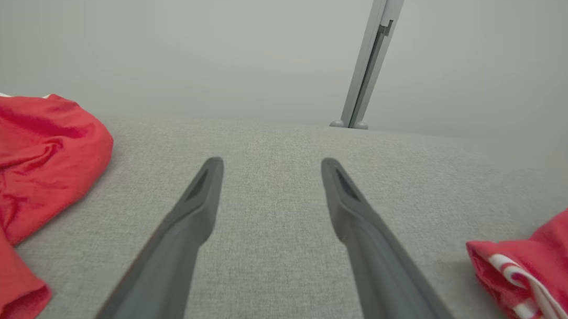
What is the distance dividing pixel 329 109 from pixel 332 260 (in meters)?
0.53

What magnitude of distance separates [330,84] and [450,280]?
52.5cm

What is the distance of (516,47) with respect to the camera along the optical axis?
1.981 ft

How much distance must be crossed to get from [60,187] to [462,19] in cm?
76.9

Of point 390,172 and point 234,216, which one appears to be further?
point 390,172

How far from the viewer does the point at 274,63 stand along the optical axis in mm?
601

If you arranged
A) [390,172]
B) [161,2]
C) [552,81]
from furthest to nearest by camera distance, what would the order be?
1. [552,81]
2. [161,2]
3. [390,172]

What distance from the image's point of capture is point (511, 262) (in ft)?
0.51

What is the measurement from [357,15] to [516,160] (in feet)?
1.33

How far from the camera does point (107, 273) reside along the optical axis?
0.561ft

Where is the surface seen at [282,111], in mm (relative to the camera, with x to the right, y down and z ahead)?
(-6, -128, 675)

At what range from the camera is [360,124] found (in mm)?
710

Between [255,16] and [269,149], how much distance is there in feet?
1.24

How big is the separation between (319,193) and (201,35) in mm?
486

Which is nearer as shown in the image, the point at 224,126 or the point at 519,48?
the point at 224,126

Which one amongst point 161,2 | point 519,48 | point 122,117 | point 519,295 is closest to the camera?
point 519,295

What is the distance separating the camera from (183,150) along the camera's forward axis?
292 mm

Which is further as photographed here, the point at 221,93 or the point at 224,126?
the point at 221,93

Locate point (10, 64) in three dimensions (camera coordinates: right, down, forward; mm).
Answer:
(-658, -229, 566)

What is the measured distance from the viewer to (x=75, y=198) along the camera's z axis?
20.5 centimetres

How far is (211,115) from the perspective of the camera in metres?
0.67

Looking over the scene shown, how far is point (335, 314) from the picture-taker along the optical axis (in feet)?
0.55

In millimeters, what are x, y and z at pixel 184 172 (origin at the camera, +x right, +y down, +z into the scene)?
(-101, 14, 259)
